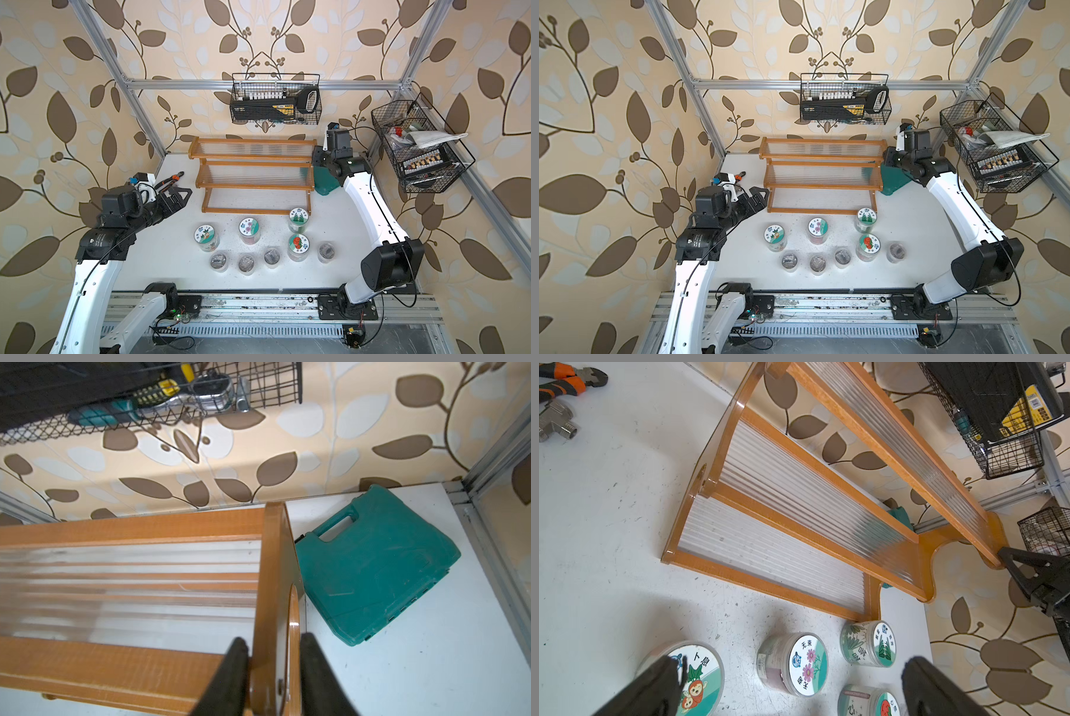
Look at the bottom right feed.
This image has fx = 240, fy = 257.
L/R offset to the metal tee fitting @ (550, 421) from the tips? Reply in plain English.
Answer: To be in line with the metal tee fitting @ (550, 421), the fingertips should slide 12.2 inches left.
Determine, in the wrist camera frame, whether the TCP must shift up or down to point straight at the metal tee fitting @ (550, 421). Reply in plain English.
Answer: As shown by the wrist cam, the gripper reaches the metal tee fitting @ (550, 421) in aim by moving up.
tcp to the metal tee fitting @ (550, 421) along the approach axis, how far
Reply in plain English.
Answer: The forward offset of the metal tee fitting @ (550, 421) from the gripper's fingertips along the gripper's pointing direction is 10.5 inches.
